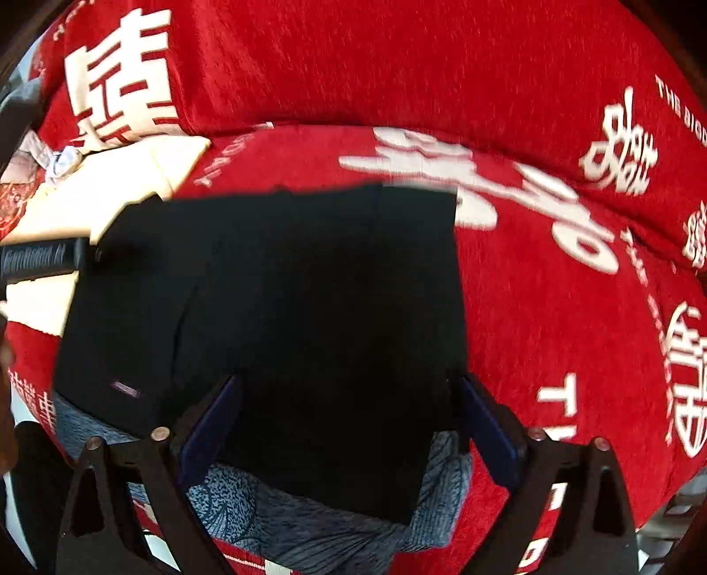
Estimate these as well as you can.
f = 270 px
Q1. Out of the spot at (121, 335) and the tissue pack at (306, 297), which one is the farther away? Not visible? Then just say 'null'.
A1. null

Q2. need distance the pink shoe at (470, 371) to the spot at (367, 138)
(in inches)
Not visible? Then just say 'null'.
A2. null

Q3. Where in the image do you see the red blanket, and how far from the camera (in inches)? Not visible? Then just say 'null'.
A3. (553, 345), 7 inches

